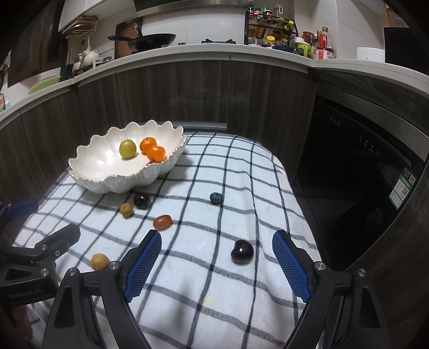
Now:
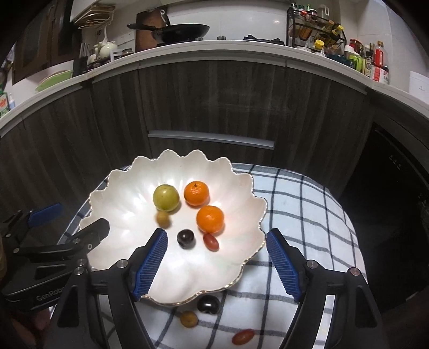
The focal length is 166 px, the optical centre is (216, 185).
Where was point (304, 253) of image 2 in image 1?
[224, 175]
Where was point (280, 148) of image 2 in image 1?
[232, 128]
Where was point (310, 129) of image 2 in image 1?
[256, 109]
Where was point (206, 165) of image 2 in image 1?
[157, 128]
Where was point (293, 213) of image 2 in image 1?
[220, 154]
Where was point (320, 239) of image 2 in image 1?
[241, 167]
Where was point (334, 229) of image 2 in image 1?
[257, 162]
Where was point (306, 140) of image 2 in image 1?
[254, 119]
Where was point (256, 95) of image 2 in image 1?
[207, 87]
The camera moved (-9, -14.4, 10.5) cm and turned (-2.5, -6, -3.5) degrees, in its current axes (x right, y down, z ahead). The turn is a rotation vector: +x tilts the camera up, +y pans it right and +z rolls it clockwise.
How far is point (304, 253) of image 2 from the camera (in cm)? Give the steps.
Same point in image 1: (224, 175)
Lens distortion: too large to triangulate
Estimated depth ≈ 22.7 cm
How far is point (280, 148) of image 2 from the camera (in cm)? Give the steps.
Same point in image 1: (232, 128)
Lens distortion: too large to triangulate
Estimated depth ≈ 64.2 cm
